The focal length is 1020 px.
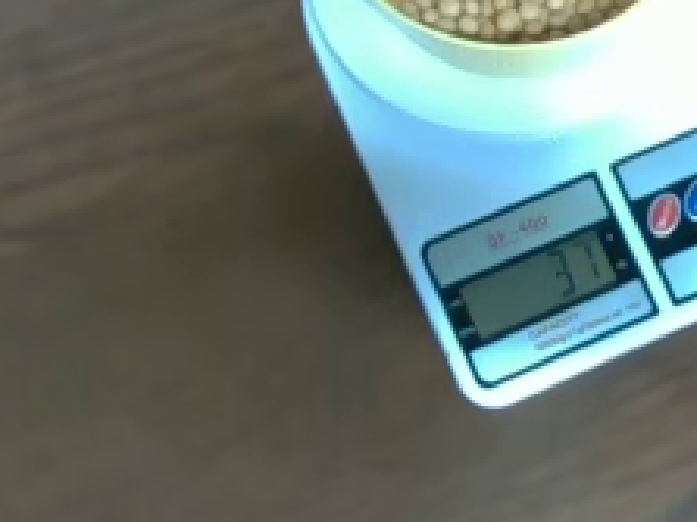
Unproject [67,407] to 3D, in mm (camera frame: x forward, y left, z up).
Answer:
(386, 96, -53)

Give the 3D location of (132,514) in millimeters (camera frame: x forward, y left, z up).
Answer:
(369, 72, -88)

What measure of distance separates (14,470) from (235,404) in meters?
0.08

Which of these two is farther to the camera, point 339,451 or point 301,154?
point 301,154

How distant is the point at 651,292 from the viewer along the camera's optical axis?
0.34 metres

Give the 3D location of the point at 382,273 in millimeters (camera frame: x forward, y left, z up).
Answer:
(378, -14, -5)

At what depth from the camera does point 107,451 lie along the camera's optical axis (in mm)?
378

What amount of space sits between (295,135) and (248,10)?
5.7cm

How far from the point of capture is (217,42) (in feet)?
1.38

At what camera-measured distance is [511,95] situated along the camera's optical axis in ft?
1.11

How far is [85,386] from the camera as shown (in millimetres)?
387

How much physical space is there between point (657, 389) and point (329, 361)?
4.62 inches

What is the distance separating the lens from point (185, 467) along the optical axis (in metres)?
0.37

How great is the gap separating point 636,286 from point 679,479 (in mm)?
69

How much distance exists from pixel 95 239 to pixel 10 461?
0.276ft

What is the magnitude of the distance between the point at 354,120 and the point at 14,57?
146mm

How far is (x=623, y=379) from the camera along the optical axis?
348mm

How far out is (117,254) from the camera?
15.74 inches

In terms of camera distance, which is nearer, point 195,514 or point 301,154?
point 195,514

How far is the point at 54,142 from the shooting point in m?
0.42
